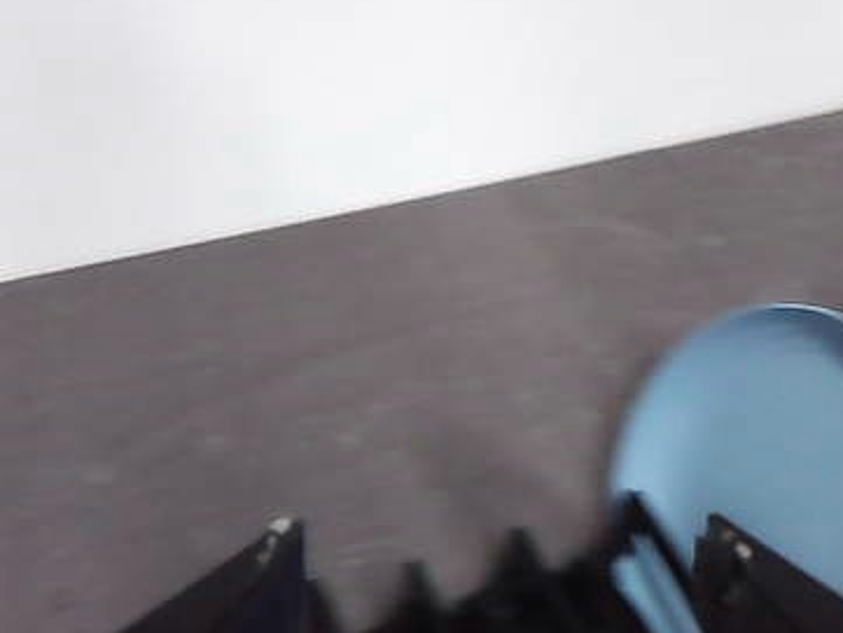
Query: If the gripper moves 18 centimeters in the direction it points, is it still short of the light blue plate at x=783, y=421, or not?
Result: yes
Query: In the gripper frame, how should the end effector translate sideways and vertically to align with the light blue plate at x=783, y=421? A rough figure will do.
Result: right: 14 centimeters and down: 15 centimeters
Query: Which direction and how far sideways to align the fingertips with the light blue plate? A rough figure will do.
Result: right: 14 centimeters
